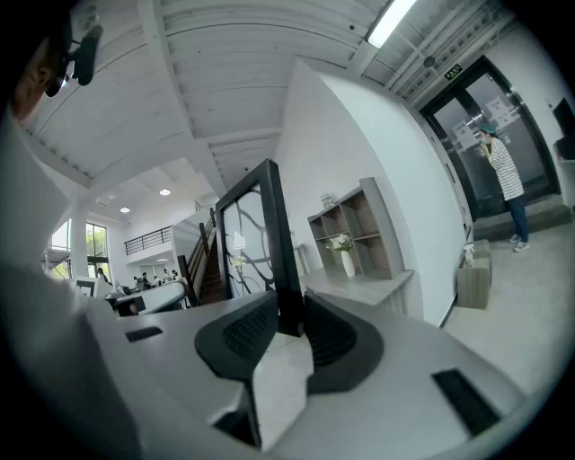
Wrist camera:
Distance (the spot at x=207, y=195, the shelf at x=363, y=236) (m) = 7.4
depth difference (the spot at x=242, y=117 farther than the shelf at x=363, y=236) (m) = 0.7
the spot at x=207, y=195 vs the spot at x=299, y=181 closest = spot at x=299, y=181
